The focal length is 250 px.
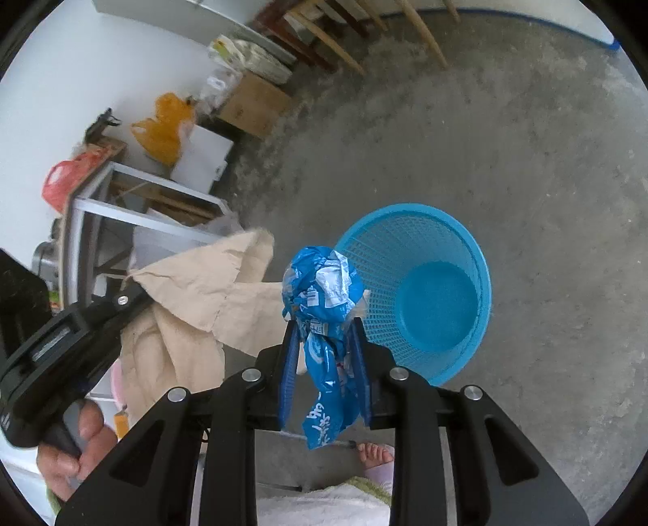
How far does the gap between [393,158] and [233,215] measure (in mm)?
742

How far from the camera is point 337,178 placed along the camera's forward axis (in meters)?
0.72

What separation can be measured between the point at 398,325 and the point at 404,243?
160mm

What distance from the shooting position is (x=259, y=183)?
104.3 centimetres

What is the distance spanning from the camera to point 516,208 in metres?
0.36

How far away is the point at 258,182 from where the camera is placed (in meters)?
1.05

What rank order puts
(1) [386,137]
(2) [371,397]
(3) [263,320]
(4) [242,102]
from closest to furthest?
(2) [371,397]
(3) [263,320]
(1) [386,137]
(4) [242,102]

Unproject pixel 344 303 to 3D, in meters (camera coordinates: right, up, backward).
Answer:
(0.010, -0.015, -0.102)

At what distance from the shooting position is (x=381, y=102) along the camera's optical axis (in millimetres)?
649

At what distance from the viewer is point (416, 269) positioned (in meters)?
0.46

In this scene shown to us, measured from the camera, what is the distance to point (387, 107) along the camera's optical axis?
62.8 cm

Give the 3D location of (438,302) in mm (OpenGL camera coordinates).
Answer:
(217, -65, -423)

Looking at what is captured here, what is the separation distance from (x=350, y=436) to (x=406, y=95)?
96.2cm

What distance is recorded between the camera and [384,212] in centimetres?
33.1

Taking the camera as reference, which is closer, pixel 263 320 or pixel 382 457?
pixel 263 320

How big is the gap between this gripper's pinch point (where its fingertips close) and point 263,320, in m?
0.05

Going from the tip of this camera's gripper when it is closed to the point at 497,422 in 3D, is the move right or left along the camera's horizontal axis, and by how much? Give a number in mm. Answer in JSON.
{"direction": "right", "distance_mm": 52}

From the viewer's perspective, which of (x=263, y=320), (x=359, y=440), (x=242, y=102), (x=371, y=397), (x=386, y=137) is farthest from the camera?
(x=242, y=102)

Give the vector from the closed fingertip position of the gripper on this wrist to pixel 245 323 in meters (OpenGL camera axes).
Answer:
(-0.051, -0.001, -0.029)

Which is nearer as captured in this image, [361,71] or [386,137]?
[386,137]

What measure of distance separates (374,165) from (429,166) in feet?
0.55

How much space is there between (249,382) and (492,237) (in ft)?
1.60

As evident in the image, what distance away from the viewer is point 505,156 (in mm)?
385

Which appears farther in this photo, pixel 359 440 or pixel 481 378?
pixel 359 440

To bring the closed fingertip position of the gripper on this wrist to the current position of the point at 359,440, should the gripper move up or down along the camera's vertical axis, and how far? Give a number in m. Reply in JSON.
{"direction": "down", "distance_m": 0.388}

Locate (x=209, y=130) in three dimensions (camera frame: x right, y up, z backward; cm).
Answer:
(-64.5, 79.3, -118.7)

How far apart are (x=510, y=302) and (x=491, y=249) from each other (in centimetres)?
10.8
